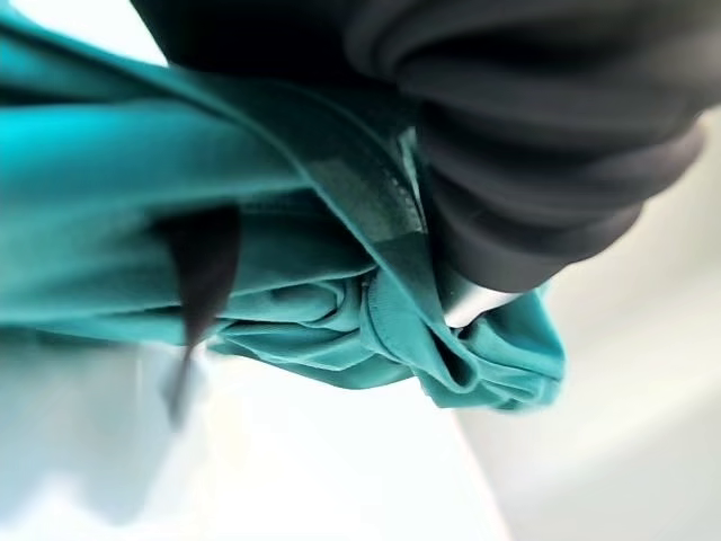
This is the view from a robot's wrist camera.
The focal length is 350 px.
i need the depth for the spot at pixel (495, 157)
I need it in inches. Format: JSON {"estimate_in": 2.7}
Which lies at a shorter distance from the camera: the spot at pixel (648, 160) or the spot at pixel (17, 488)? Format: JSON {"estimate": "spot at pixel (648, 160)"}
distance from camera to the spot at pixel (24, 440), in inches? Format: JSON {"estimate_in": 4.7}
Is the spot at pixel (24, 462) or is the spot at pixel (83, 440) the farther one from the camera? Format: JSON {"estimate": "spot at pixel (83, 440)"}
How far into the scene is the spot at pixel (134, 213), counting from the camera, in inches? Format: JSON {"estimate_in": 3.2}
